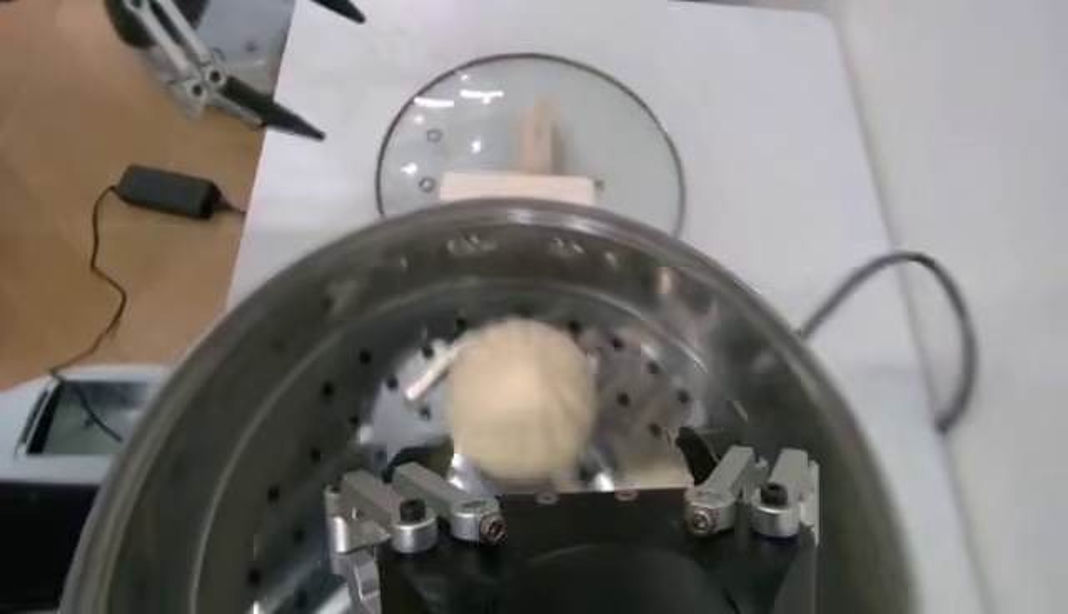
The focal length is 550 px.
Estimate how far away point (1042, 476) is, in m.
0.37
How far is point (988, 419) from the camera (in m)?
0.41
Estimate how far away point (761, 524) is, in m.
0.14
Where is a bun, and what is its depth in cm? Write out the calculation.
Location: (524, 399)
Endpoints: (521, 319), (521, 479)
Span in the image = 479 − 319 = 160 px
Actual span ≈ 7.4 cm
Depth = focal length × actual span / span in the image = 550 × 7.4 / 160 = 25.4 cm
